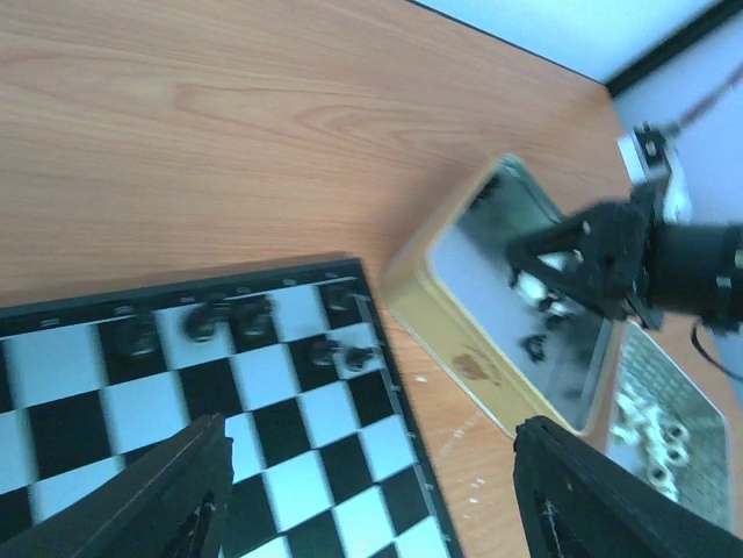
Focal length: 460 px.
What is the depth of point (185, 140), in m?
0.301
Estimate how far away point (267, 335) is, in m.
0.266
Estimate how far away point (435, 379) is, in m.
0.344
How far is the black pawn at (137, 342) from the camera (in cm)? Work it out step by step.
Actual size ≈ 2.1 cm
Edge pixels: (133, 318), (140, 357)
Size in the image = sqrt((140 - 133)^2 + (357 - 318)^2) = 40 px
Depth = focal length * actual size / size in the image = 460 * 2.1 / 40 = 24.1 cm
